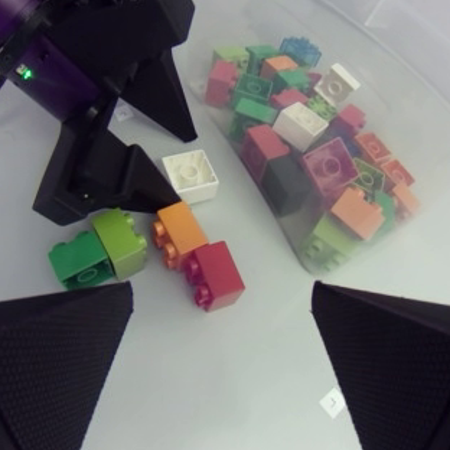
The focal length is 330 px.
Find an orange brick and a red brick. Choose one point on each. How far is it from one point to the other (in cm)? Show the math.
Orange brick: at (179, 232), depth: about 18.9 cm
Red brick: at (215, 274), depth: about 17.8 cm
Gap across the image: about 3.1 cm
Depth gap = 18.9 - 17.8 = 1.1 cm
Total distance = sqrt(gap across the image^2 + depth gap^2) = sqrt(3.1^2 + 1.1^2) = 3.3 cm
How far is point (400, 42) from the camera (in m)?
0.09
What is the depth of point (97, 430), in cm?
14.4
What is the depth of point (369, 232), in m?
0.15
